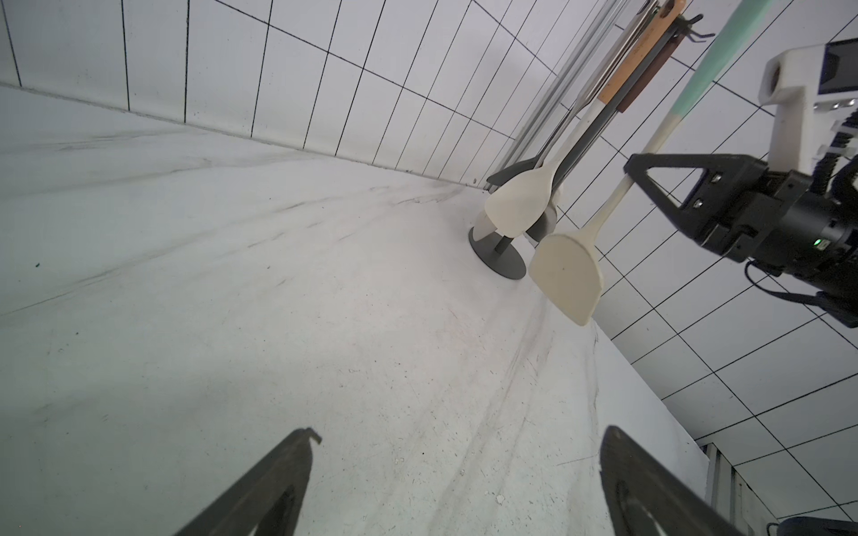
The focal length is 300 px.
Question: Is the gripper currently to the right of the mint-handled spatula at (564, 270), so that it must move left? Return a boolean.
Answer: false

Question: The mint-handled spatula at (564, 270) — depth? Give it in meters.
Answer: 0.340 m

